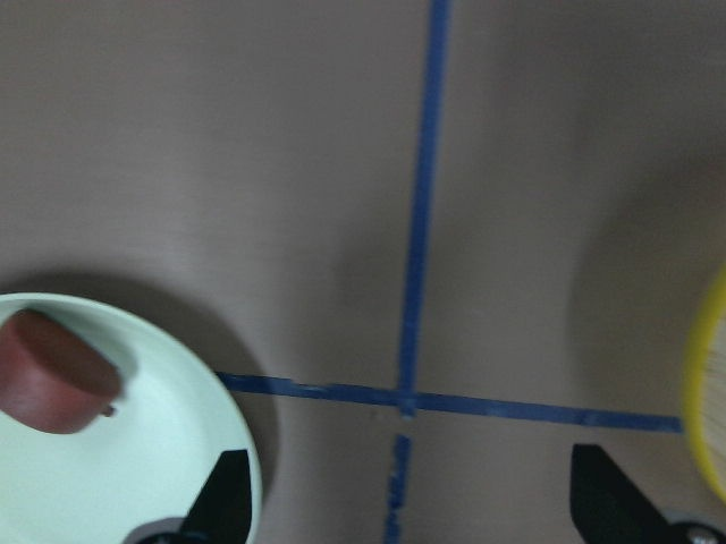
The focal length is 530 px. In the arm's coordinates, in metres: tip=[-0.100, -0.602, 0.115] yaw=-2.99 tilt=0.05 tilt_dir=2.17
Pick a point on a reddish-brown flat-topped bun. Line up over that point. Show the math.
Reddish-brown flat-topped bun: at (57, 382)
Where the gripper would land: (385, 342)
Error right in the image: about -0.155 m
Error up in the image: about -0.004 m
Image right, in the arm's axes = (cos(yaw), sin(yaw)) = (cos(-2.99), sin(-2.99)) = (-0.989, -0.151)
Image up, in the arm's axes = (-sin(yaw), cos(yaw)) = (0.151, -0.989)
Move = error right * image right + error up * image up = -0.155 * (-0.989, -0.151) + (-0.004) * (0.151, -0.989) = (0.153, 0.027) m
New position = tip + move = (-0.100, -0.602) + (0.153, 0.027) = (0.053, -0.575) m
Distance to move = sqrt(0.153^2 + 0.027^2) = 0.155 m
Already lined up (within 0.02 m)? 0.155 >= 0.02, so no
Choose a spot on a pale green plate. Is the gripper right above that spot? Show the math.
Pale green plate: at (121, 475)
Where the gripper would land: (385, 342)
Error right in the image: about -0.149 m
Error up in the image: about -0.073 m
Image right, in the arm's axes = (cos(yaw), sin(yaw)) = (cos(-2.99), sin(-2.99)) = (-0.989, -0.151)
Image up, in the arm's axes = (-sin(yaw), cos(yaw)) = (0.151, -0.989)
Move = error right * image right + error up * image up = -0.149 * (-0.989, -0.151) + (-0.073) * (0.151, -0.989) = (0.136, 0.095) m
New position = tip + move = (-0.100, -0.602) + (0.136, 0.095) = (0.036, -0.507) m
Distance to move = sqrt(0.136^2 + 0.095^2) = 0.166 m
Lined up (within 0.02 m)? 0.166 >= 0.02, so no
